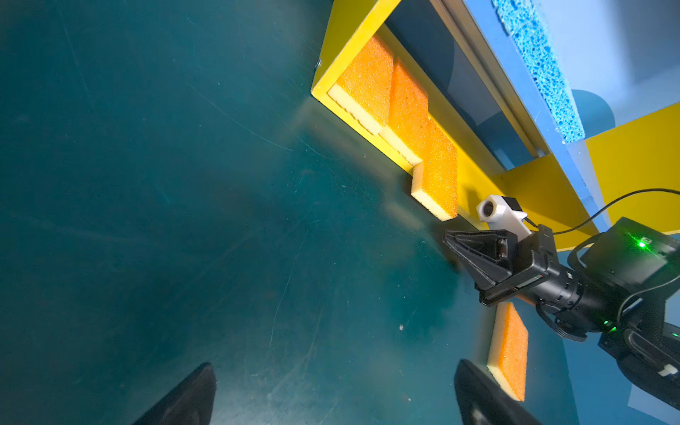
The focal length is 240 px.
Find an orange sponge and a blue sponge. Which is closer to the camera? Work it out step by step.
Orange sponge: pixel (435, 173), depth ≈ 30.4 cm
Blue sponge: pixel (518, 13), depth ≈ 16.1 cm
Comparison: 16.1 < 30.4
Answer: blue sponge
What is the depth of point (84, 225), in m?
0.12
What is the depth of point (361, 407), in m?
0.20
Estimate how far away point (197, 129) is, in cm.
16.5
